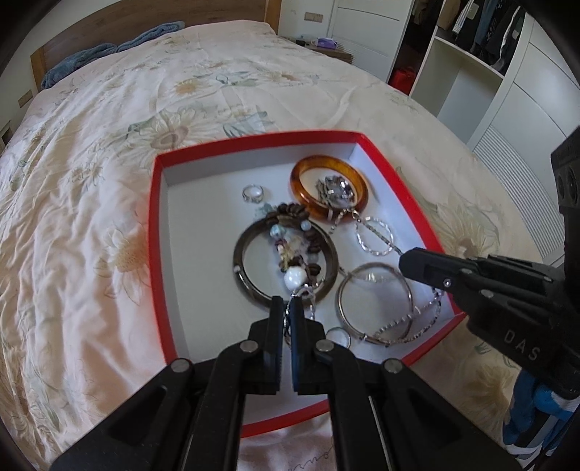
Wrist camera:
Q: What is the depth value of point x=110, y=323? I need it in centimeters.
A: 12.4 cm
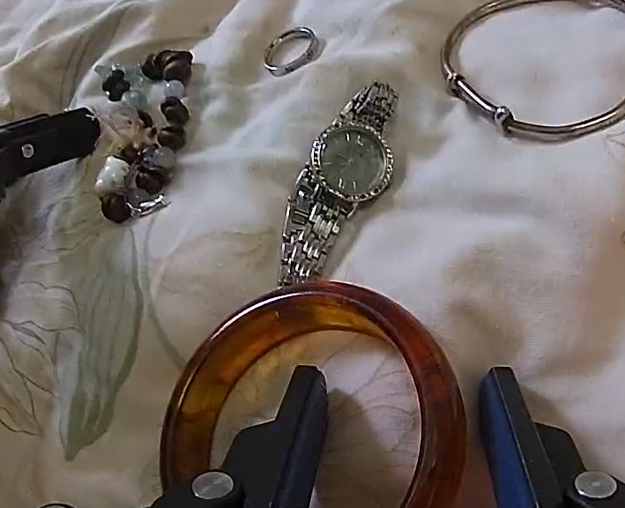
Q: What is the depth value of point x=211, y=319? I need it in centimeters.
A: 14.4 cm
